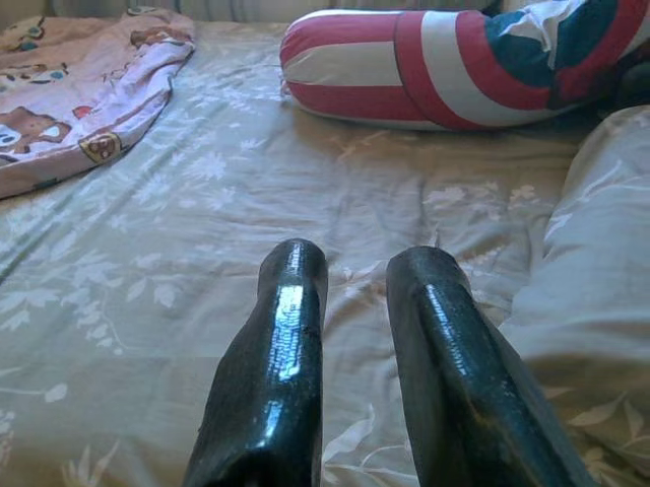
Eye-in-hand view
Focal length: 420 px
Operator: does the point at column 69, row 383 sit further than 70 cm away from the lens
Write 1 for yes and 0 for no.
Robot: 0
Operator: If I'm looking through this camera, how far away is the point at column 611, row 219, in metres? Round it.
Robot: 0.45 m
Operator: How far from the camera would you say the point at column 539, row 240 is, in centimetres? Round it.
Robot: 58 cm
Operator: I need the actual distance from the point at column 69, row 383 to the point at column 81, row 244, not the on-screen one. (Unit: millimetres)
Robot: 229 mm
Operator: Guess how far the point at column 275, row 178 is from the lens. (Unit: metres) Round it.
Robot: 0.71 m
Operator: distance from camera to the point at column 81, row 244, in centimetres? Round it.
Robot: 58 cm
